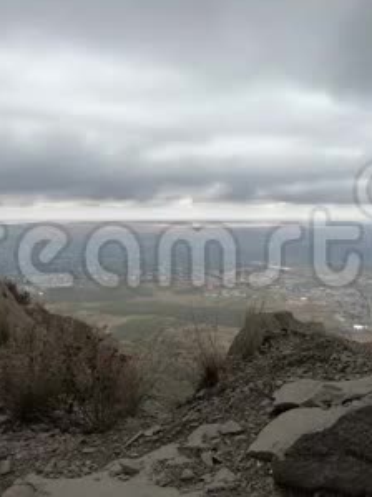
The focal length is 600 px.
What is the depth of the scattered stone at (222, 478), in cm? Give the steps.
Endpoints: (207, 483), (238, 483)
Real size: about 16.5 cm
Size in the image = 238 - 207 = 31 px
Distance from the camera = focal length * real size / size in the image = 600 * 16.5 / 31 = 319.4 cm
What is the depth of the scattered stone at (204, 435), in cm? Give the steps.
Endpoints: (187, 447), (219, 423)
Real size: about 25.0 cm
Size in the image = sqrt((219 - 187)^2 + (447 - 423)^2) = 40 px
Distance from the camera = focal length * real size / size in the image = 600 * 25.0 / 40 = 375.0 cm
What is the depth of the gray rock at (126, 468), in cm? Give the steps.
Endpoints: (109, 466), (144, 466)
Real size: about 20.6 cm
Size in the image = 144 - 109 = 35 px
Distance from the camera = focal length * real size / size in the image = 600 * 20.6 / 35 = 353.1 cm
